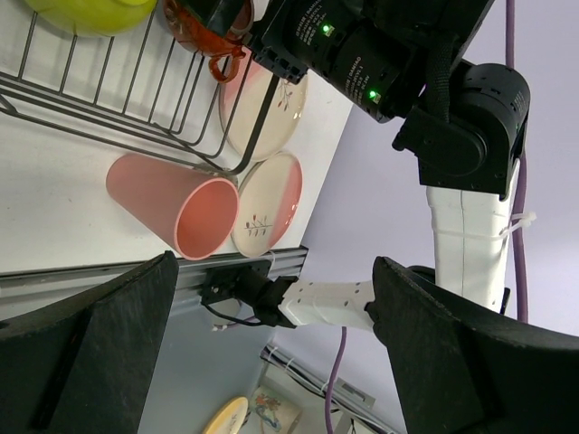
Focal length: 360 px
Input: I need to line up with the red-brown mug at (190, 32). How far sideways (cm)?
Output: Left by 8.7 cm
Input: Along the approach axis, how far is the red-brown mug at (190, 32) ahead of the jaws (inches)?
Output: Around 10.0 in
